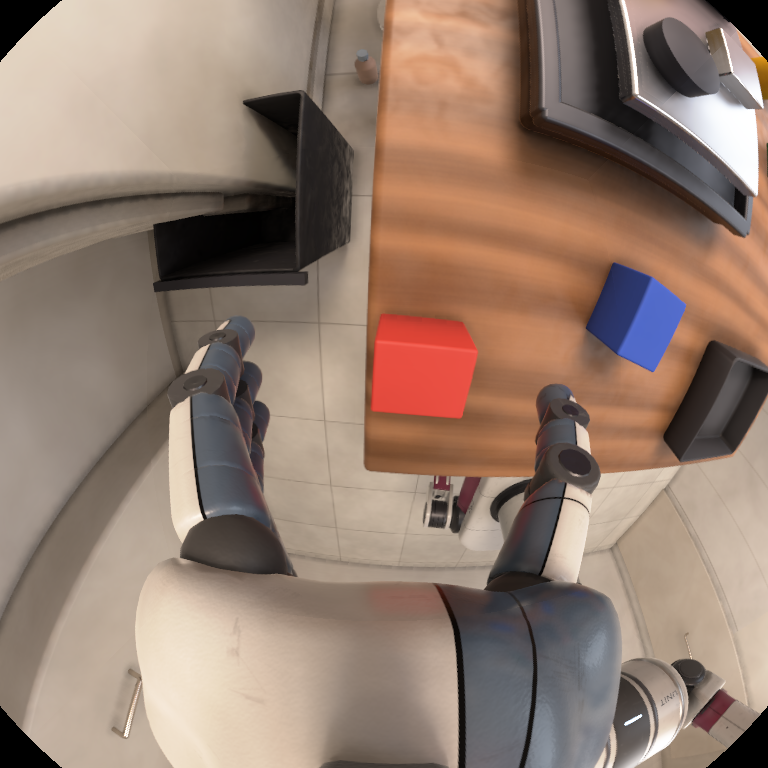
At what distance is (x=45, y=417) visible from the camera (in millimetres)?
466

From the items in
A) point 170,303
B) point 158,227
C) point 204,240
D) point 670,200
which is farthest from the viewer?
point 170,303

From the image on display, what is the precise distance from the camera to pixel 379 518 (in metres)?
1.679

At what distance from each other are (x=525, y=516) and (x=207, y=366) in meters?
0.101

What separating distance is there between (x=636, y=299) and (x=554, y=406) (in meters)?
0.121

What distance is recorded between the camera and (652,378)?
8.61 inches

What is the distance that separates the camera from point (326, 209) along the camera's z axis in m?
0.561

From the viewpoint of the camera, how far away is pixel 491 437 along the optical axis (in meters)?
0.264

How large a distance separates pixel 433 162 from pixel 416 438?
0.221m

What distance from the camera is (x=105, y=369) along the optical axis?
2.377ft

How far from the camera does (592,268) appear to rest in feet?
0.578

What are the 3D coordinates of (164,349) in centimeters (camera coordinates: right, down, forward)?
(-94.2, -14.8, 105.4)

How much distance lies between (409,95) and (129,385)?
4.033 feet

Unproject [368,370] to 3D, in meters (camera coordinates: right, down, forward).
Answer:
(-0.012, -0.011, 0.236)

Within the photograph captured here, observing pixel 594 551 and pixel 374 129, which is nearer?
pixel 374 129

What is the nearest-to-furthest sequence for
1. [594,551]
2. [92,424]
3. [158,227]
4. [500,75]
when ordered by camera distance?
[500,75], [158,227], [92,424], [594,551]

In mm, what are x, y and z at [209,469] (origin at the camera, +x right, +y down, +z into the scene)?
(-32, 16, 47)

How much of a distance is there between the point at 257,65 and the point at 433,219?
53.5 centimetres

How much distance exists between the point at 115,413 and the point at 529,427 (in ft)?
4.009

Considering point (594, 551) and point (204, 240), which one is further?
point (594, 551)

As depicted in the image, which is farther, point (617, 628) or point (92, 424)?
point (92, 424)

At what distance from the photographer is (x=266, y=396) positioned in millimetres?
1250

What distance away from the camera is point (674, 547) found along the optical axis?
124.0 centimetres
